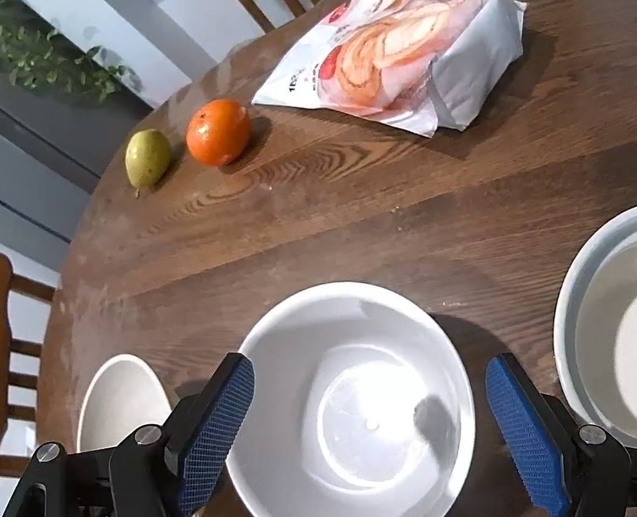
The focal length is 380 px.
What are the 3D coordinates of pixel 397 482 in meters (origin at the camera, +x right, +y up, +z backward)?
(0.032, -0.100, -0.147)

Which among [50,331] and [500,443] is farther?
[50,331]

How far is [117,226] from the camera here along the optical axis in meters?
0.432

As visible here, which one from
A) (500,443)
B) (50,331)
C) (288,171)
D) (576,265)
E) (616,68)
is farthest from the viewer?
(50,331)

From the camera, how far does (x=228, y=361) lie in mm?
106

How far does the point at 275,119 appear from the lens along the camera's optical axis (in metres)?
0.320

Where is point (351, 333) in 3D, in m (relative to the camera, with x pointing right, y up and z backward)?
(0.015, -0.034, -0.171)

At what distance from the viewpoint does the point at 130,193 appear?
1.465 ft

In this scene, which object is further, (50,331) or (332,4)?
(50,331)

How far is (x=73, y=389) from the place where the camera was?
14.36 inches

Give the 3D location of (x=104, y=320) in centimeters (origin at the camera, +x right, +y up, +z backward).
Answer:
(-23.4, -6.6, -36.4)

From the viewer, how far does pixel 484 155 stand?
19.4cm

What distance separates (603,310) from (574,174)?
80 mm

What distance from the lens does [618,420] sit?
104mm

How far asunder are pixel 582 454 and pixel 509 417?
2.9 centimetres

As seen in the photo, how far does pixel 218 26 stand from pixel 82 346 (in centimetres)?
121.0

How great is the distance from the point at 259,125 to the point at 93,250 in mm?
304

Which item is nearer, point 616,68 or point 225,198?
point 616,68

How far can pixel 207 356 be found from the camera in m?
0.252

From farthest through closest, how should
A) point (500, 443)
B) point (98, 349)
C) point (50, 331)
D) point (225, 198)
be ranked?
point (50, 331) > point (98, 349) > point (225, 198) > point (500, 443)

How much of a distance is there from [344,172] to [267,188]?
2.66 inches

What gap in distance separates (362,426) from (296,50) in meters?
0.324

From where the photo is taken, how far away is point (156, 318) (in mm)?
305
